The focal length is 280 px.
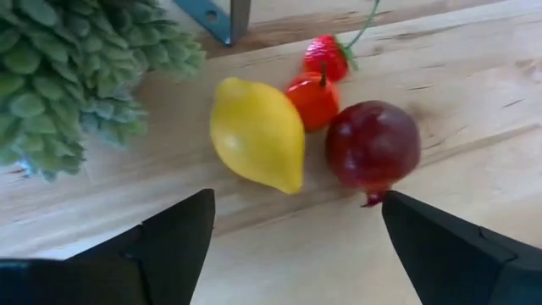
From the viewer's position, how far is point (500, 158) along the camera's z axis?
19.6 centimetres

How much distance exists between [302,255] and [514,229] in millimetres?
158

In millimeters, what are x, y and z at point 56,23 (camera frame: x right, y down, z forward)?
(-50, -30, 62)

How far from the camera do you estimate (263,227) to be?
16.7 centimetres

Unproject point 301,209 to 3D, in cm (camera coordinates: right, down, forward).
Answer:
(1.8, 3.4, 17.1)

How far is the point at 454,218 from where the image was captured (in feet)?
0.251

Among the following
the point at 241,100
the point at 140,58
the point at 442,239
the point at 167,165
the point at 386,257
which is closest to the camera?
the point at 442,239

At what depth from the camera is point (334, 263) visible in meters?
0.174

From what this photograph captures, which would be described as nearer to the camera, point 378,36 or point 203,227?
point 203,227

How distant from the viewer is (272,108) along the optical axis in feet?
0.432

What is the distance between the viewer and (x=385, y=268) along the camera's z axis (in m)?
0.179

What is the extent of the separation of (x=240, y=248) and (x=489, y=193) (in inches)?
7.03

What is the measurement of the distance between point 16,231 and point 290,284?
0.506 feet

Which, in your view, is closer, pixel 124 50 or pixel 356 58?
pixel 124 50

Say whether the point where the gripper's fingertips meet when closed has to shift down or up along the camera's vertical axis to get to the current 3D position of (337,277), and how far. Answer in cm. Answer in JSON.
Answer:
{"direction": "down", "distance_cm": 5.8}

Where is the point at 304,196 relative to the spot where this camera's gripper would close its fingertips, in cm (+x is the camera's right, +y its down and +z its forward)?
(1.0, 0.6, 6.3)

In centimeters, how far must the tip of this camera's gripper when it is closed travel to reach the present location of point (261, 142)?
3.9

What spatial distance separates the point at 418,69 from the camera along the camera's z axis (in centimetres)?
18.7

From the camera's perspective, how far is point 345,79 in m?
0.176

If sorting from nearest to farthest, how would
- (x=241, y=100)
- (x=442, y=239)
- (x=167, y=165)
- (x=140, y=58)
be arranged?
(x=442, y=239) → (x=140, y=58) → (x=241, y=100) → (x=167, y=165)

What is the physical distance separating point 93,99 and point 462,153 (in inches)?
8.58

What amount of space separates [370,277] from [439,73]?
14.7 cm

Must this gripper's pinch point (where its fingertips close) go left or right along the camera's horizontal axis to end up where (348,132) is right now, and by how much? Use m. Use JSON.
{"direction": "right", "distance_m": 0.028}

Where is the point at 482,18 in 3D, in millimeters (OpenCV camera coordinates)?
(153, -100, 198)

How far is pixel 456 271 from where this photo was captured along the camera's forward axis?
0.067m

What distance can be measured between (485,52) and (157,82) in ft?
0.748

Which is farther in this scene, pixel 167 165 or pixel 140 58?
pixel 167 165
